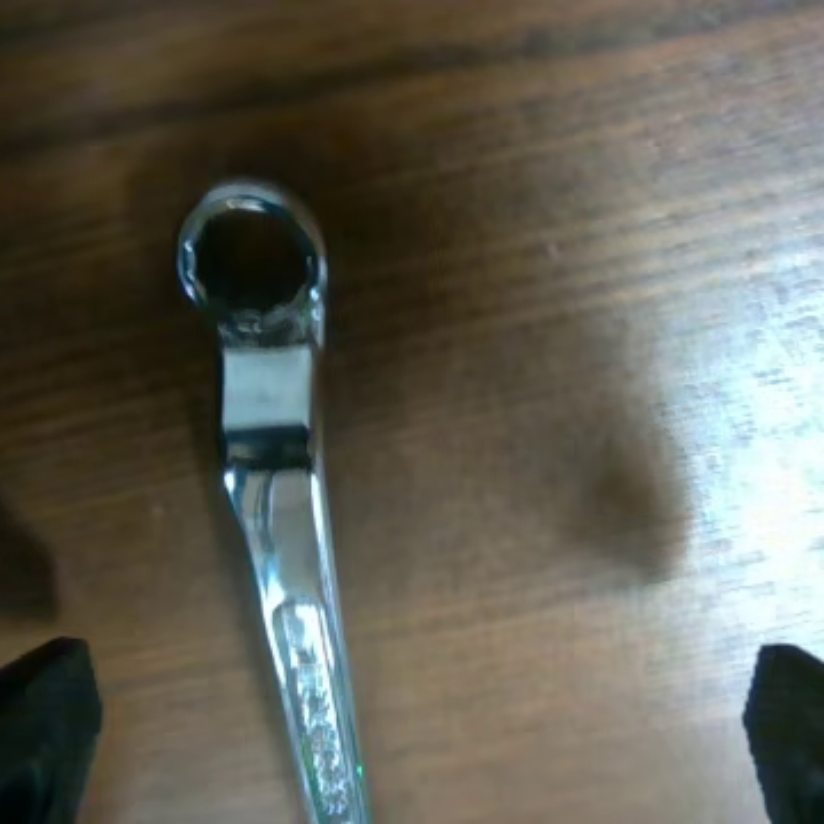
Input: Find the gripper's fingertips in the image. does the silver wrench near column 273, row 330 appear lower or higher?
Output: In the image, the silver wrench near column 273, row 330 appears higher than the gripper's fingertips.
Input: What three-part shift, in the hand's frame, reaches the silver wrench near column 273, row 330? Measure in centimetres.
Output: 1.6 cm left, 4.5 cm up and 0.7 cm forward to get there.
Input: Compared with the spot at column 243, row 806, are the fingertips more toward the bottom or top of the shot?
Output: The fingertips are closer to the top edge than the spot at column 243, row 806.
